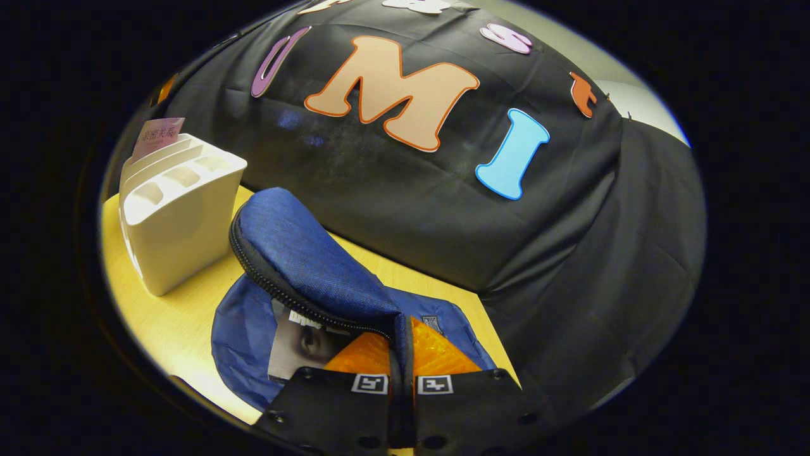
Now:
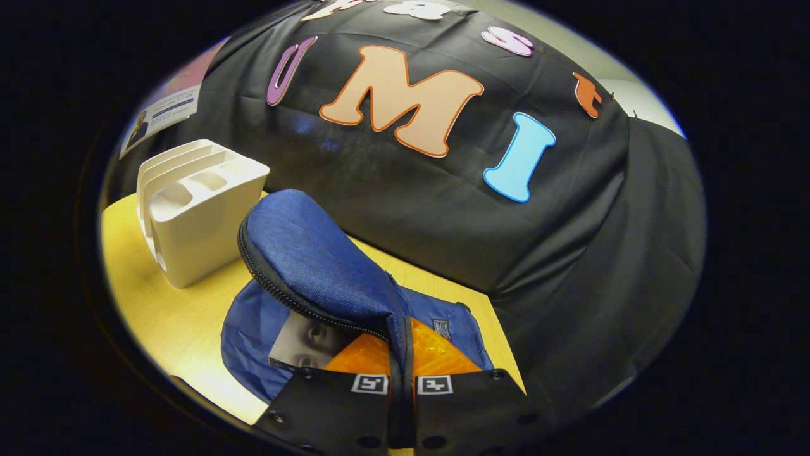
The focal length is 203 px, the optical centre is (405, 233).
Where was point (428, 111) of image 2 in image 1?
[420, 103]
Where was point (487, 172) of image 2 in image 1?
[479, 168]
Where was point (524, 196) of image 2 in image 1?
[516, 194]
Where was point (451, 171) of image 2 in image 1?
[442, 166]
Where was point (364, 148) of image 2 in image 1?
[350, 141]
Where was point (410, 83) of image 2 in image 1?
[403, 75]
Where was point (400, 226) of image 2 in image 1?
[387, 224]
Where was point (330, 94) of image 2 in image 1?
[316, 85]
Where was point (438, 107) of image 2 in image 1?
[431, 100]
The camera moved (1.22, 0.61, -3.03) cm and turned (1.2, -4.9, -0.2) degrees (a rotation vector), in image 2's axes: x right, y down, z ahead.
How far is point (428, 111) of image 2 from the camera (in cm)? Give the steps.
Match in image 1: (420, 103)
Lens distortion: too large to triangulate
Depth by eye ≈ 42.3 cm
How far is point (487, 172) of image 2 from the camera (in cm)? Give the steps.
Match in image 1: (479, 168)
Lens distortion: too large to triangulate
Depth by eye ≈ 50.2 cm
